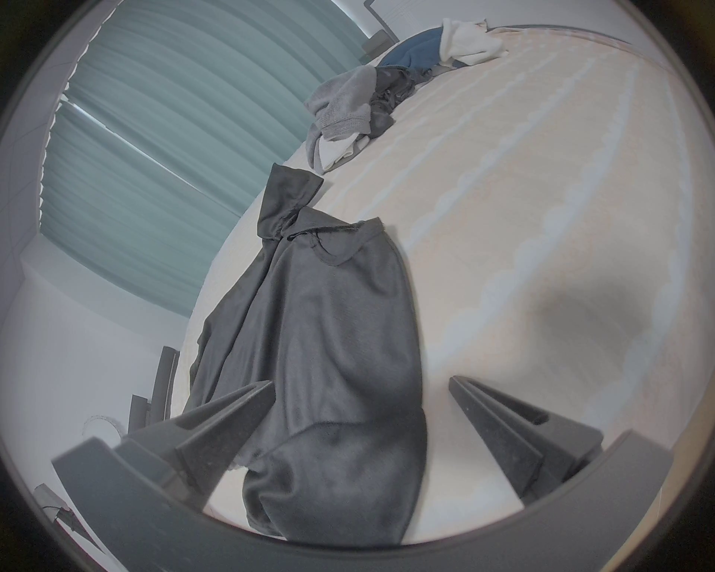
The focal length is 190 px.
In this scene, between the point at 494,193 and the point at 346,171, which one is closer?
the point at 494,193

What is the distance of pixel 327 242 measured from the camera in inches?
8.33

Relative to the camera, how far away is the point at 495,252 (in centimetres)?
9.6

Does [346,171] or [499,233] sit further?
[346,171]

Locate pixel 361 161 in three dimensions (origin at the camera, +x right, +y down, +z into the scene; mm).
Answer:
(7, -191, 265)

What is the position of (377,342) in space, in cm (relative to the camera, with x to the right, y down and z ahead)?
(1.3, 3.6, 11.9)

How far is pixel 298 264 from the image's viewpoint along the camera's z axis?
0.771ft

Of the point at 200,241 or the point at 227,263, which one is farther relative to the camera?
the point at 200,241

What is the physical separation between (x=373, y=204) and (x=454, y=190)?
8.5 cm

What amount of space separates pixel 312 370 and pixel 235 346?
0.683ft

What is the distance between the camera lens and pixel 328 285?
0.585 feet

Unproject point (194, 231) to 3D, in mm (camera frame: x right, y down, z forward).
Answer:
(-1439, -486, 1362)

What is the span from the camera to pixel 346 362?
126 millimetres

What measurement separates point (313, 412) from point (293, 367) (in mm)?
48

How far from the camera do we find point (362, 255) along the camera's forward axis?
15.5 centimetres

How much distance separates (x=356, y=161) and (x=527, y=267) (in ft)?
0.937

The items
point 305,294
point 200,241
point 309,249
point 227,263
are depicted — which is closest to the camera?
point 305,294

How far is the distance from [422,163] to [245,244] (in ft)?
1.863

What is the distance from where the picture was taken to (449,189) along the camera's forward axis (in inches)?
5.36

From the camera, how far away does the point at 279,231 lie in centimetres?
30.6

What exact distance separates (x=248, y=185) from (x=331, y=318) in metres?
1.630

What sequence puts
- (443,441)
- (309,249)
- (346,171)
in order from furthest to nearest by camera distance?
(346,171)
(309,249)
(443,441)

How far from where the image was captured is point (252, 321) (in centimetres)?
26.2
